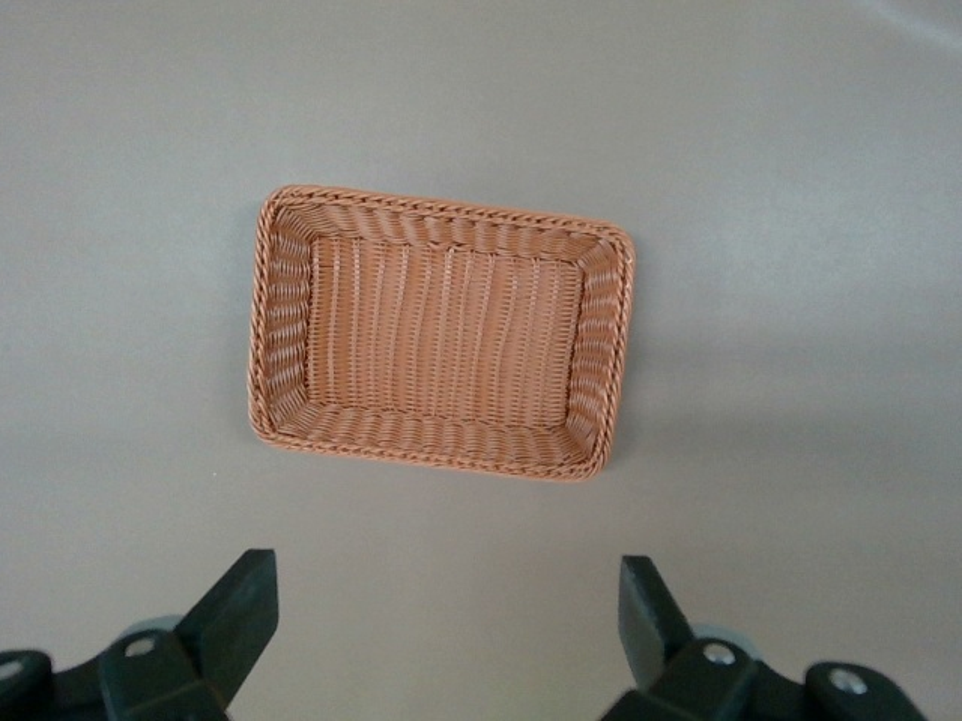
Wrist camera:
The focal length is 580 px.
For the fingers to line up with the brown basket located at 445,334, the hand should shift 31 mm to the left.
To be aimed dead at the brown basket located at 445,334, I should move in my camera view up.
